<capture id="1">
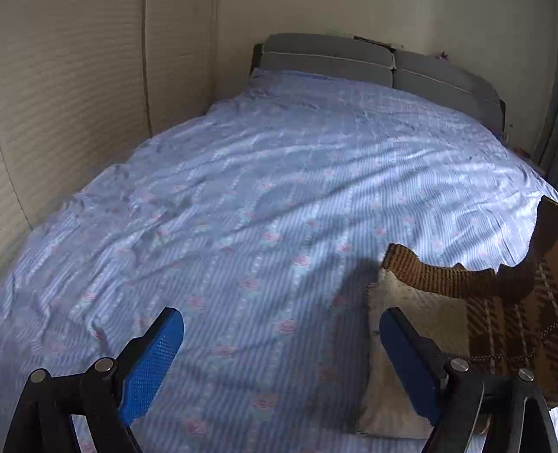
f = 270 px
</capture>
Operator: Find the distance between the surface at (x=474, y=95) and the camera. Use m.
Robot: 1.332
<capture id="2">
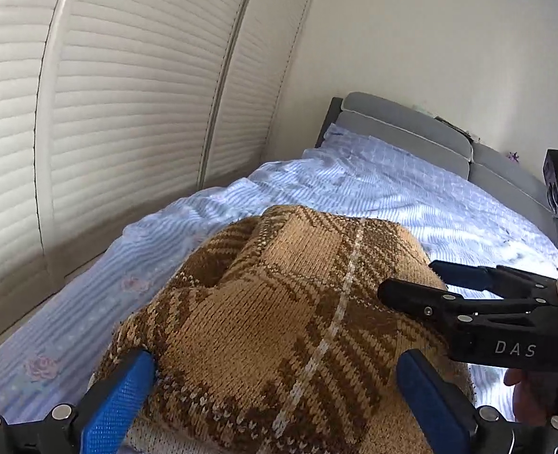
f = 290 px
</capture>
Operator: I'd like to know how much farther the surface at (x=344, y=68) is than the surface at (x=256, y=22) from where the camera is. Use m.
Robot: 0.635
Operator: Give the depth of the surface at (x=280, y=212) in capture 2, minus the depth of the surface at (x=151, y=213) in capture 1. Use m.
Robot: -0.194
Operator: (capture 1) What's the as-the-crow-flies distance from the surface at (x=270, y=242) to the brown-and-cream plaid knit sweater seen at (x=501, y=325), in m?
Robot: 0.327
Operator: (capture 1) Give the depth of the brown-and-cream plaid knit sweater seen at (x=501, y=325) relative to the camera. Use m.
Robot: 0.222
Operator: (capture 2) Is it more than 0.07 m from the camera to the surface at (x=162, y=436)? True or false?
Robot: True
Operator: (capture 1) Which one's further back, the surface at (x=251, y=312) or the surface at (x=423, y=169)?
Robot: surface at (x=423, y=169)
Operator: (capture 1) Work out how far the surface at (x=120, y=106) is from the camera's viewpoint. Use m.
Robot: 1.099
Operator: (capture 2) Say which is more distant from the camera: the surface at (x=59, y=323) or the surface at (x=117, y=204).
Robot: surface at (x=117, y=204)
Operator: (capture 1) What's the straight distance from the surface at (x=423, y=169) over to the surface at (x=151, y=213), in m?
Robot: 0.609
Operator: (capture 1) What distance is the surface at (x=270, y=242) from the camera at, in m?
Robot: 0.359
